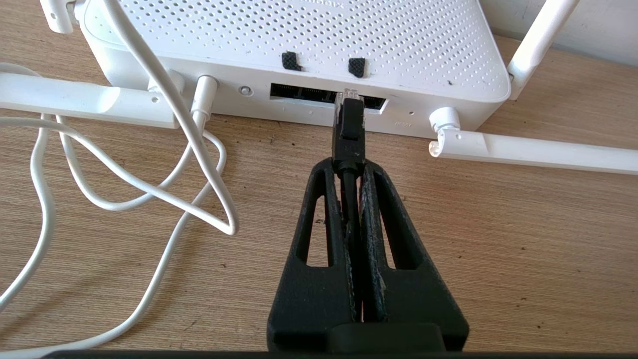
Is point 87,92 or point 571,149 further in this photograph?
point 571,149

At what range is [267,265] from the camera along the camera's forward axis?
0.427 ft

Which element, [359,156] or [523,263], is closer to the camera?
[359,156]

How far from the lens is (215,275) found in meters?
0.125

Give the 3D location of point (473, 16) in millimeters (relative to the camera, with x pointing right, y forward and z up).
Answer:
(85, 178, 93)

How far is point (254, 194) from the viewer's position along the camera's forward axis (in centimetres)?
14.3

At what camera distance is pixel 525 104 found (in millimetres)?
209

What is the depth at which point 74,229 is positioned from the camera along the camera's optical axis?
12.3 centimetres

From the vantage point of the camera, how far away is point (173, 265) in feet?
0.405

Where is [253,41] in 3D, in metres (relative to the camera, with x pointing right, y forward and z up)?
(-0.029, 0.141, 0.062)

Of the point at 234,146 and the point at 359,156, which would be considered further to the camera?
the point at 234,146

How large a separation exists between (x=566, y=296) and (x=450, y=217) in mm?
63

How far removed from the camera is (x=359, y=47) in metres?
0.150

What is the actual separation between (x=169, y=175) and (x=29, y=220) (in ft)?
0.169

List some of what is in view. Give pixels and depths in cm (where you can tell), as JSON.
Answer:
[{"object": "router", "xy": [309, 44], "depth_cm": 14.5}, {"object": "white cord", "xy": [150, 194]}, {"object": "ethernet cable", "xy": [349, 130]}]

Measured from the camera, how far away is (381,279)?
0.075 m

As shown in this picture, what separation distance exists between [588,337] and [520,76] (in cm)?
13.1
